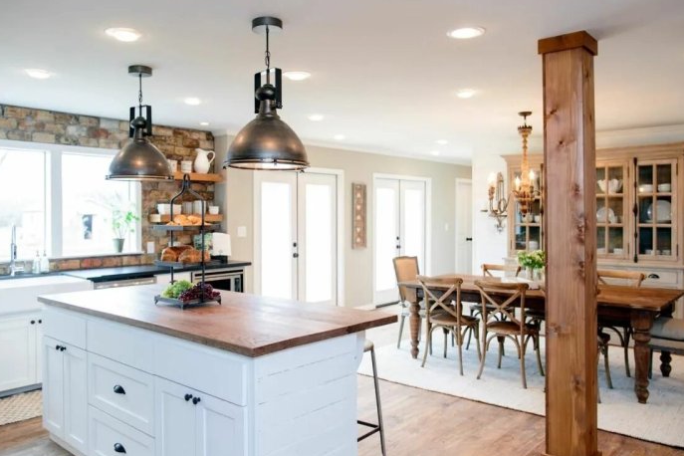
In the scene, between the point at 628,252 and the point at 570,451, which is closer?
the point at 570,451

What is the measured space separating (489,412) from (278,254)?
11.8 ft

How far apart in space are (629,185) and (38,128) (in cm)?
600

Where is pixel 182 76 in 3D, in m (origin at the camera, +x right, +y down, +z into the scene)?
(-1.11, -1.06, 3.80)

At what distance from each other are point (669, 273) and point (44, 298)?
19.0ft

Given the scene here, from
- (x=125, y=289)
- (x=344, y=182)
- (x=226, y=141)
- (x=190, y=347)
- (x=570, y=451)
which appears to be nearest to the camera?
(x=190, y=347)

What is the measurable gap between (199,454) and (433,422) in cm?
196

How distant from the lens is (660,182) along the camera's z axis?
229 inches

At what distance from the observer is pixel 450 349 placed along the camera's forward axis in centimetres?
572

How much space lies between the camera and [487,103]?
15.7 ft

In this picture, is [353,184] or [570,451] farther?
[353,184]

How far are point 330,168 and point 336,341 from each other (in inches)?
204

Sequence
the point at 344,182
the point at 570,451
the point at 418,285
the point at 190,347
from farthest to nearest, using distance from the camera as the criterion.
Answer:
the point at 344,182 → the point at 418,285 → the point at 570,451 → the point at 190,347

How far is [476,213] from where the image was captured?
7411mm

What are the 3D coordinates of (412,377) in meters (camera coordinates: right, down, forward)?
(0.61, 1.30, 4.77)

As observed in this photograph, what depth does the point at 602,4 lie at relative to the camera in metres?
2.51

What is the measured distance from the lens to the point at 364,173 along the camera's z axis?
8022 mm

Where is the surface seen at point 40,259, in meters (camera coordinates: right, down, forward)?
(-2.73, 0.28, 4.94)

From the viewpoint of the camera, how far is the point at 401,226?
8.77m

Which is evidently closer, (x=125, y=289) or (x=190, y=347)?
(x=190, y=347)

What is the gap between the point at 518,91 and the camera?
4.31m

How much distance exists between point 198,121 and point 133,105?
0.98 meters

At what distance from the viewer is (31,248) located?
16.5ft
